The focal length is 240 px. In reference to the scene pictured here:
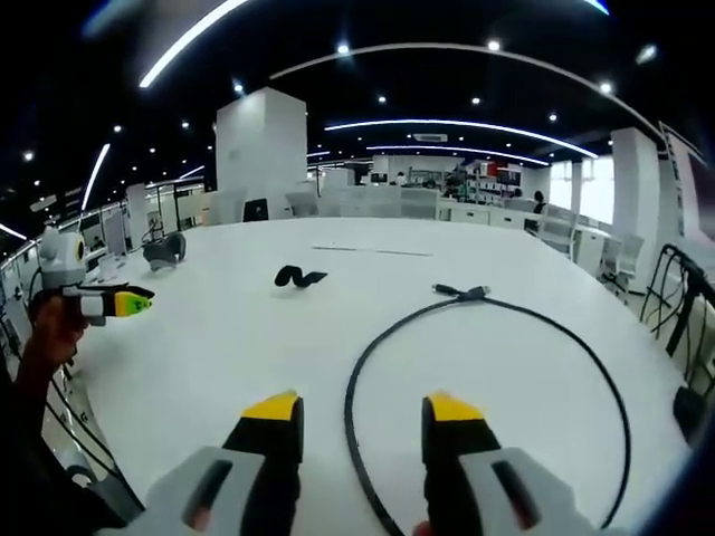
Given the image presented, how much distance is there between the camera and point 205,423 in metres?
0.126

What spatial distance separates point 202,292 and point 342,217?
0.927 m

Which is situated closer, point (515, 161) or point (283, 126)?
point (283, 126)

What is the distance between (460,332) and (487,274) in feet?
0.714

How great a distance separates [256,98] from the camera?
212.7 cm

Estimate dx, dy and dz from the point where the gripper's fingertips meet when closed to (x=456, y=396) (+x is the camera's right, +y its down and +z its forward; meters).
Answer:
(0.063, 0.032, 0.029)

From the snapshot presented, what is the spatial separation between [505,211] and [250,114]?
129.96 inches

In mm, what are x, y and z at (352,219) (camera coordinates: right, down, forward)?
(-37, -311, 1101)

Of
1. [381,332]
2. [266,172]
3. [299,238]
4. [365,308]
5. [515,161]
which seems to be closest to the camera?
[381,332]

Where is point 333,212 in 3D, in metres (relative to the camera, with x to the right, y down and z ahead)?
(-0.153, -0.410, 1.302)

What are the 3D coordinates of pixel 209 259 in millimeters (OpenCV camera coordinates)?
(-424, -69, 562)

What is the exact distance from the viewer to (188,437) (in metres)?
0.110

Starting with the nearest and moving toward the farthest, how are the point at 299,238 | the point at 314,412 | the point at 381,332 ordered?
the point at 314,412 < the point at 381,332 < the point at 299,238

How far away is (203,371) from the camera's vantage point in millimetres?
180

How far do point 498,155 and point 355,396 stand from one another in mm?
7334

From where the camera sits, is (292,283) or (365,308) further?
(292,283)

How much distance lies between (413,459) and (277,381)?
12.5 cm

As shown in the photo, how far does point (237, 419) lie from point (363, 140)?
666.0cm

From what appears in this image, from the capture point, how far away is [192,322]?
0.262m

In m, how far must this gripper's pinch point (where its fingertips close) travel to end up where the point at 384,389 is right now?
0.052

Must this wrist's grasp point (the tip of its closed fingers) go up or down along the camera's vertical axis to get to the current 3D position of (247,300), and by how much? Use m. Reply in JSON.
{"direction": "up", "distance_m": 0.030}

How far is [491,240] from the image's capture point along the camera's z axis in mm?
665

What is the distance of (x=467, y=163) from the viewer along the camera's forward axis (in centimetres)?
534.3

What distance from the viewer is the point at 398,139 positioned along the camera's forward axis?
17.645ft

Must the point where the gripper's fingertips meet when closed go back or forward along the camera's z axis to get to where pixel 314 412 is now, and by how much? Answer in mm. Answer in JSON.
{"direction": "forward", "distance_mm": 23}

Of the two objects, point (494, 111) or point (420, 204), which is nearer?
point (420, 204)

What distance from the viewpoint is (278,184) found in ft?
9.398
